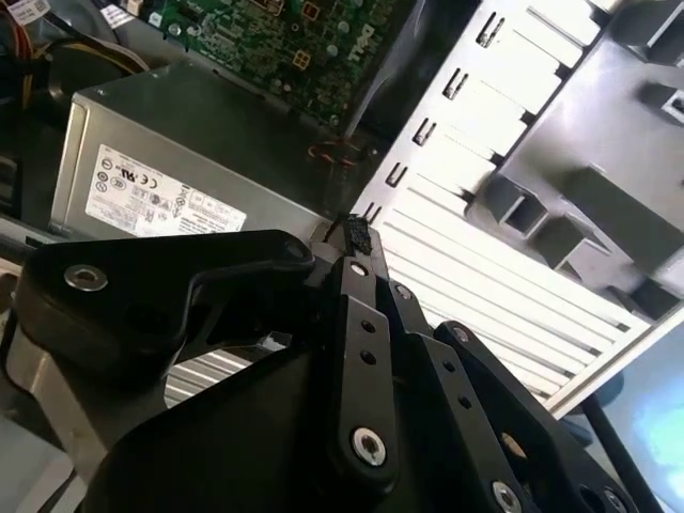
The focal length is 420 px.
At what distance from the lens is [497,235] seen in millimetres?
390

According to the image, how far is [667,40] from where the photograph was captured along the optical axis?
28.5 centimetres

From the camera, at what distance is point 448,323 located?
114 millimetres

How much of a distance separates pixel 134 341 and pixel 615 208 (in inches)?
13.28

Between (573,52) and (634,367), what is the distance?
1.66m

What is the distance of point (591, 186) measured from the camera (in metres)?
0.34

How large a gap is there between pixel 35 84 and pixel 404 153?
0.973ft

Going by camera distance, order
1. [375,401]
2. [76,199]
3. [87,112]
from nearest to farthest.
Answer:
[375,401]
[87,112]
[76,199]

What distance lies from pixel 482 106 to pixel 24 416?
0.34 m

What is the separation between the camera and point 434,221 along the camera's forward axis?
0.39 metres

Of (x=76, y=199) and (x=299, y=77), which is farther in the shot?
(x=299, y=77)

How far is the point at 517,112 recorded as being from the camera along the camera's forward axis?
33.7 cm

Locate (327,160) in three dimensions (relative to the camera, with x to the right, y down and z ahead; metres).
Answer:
(-0.009, -0.064, 0.286)

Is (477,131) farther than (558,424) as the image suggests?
Yes

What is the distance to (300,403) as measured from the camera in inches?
2.89

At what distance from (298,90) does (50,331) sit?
29.6 centimetres

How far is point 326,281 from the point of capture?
0.375 feet

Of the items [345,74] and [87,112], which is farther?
[345,74]

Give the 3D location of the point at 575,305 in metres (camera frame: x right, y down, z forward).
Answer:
(0.241, 0.051, 0.432)

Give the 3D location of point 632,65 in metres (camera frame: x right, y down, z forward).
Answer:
(0.217, -0.141, 0.311)

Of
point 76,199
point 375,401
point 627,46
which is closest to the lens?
point 375,401

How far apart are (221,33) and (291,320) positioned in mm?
277

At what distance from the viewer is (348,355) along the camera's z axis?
79 millimetres
